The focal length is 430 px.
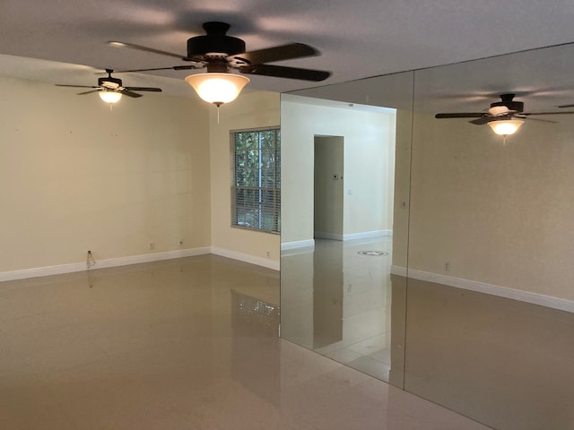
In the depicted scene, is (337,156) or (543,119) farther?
(337,156)

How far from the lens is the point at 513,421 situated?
2.79 metres

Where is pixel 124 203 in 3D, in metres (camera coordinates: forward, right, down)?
(7.24, -2.75, -0.19)

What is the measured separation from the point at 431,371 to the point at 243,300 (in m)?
2.57

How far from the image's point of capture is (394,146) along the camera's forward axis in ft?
14.0

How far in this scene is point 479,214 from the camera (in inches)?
152

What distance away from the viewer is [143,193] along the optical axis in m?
7.44

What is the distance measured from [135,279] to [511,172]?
5137 mm

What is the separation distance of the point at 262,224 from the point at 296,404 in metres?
4.57

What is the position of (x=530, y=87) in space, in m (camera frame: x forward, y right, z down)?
(3.06, 1.74, -0.91)

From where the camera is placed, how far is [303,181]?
7570 mm

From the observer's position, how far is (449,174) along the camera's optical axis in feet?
13.2

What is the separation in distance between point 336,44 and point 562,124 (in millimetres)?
1889

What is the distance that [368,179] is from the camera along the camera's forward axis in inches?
238

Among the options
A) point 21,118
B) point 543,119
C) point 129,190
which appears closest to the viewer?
point 543,119

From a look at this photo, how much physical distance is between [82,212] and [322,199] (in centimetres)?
412

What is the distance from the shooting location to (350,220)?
6938 mm

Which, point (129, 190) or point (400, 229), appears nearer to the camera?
point (400, 229)

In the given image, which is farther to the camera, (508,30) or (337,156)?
(337,156)

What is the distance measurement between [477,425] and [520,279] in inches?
57.0

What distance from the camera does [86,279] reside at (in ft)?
20.8

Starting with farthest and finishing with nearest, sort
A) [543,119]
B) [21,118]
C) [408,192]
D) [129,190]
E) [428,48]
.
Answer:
1. [129,190]
2. [21,118]
3. [408,192]
4. [543,119]
5. [428,48]

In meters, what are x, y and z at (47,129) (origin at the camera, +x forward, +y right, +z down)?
(6.40, -3.57, -1.28)
